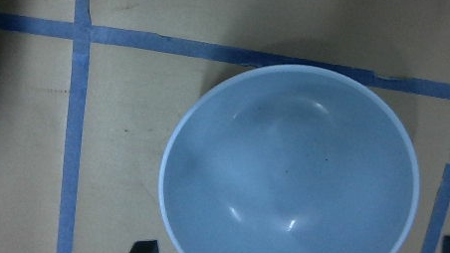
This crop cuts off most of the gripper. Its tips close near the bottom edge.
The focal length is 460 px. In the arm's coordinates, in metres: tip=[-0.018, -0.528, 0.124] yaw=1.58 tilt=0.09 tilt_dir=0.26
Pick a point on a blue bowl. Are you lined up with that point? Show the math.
Blue bowl: at (289, 177)
Where the gripper would land: (277, 134)
Error right in the picture ≈ 0.007 m
Error up in the picture ≈ -0.030 m
Picture right, in the arm's axes = (cos(yaw), sin(yaw)) = (cos(1.58), sin(1.58)) = (-0.009, 1.000)
Picture up, in the arm's axes = (-sin(yaw), cos(yaw)) = (-1.000, -0.009)
Move = error right · picture right + error up · picture up = 0.007 · (-0.009, 1.000) + (-0.030) · (-1.000, -0.009) = (0.030, 0.007) m
Goal = tip + move = (-0.018, -0.528) + (0.030, 0.007) = (0.012, -0.521) m
Length of the move = √(0.030² + 0.007²) = 0.031 m
Lined up (within 0.02 m)? 0.031 ≥ 0.02, so no
